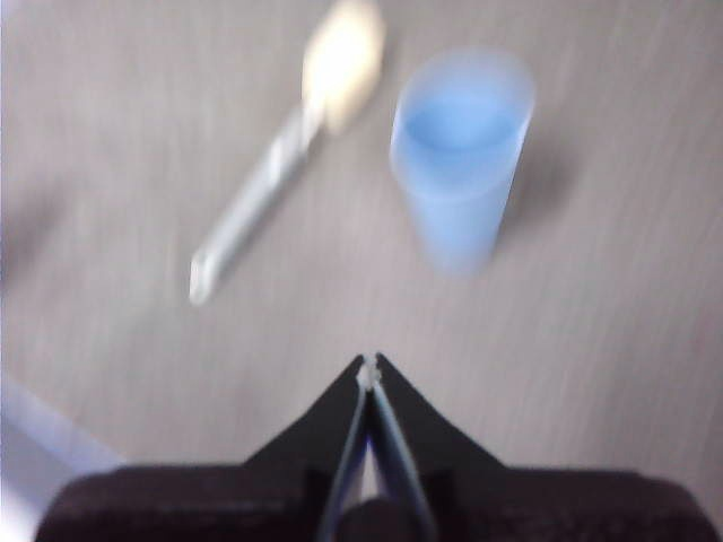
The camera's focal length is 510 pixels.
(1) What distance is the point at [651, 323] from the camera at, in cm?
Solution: 35.2 centimeters, roughly.
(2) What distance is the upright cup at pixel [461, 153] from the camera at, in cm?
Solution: 38.0 centimeters, roughly.
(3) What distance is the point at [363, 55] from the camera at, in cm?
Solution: 48.8 centimeters, roughly.
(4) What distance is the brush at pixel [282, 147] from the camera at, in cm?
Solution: 50.6 centimeters, roughly.
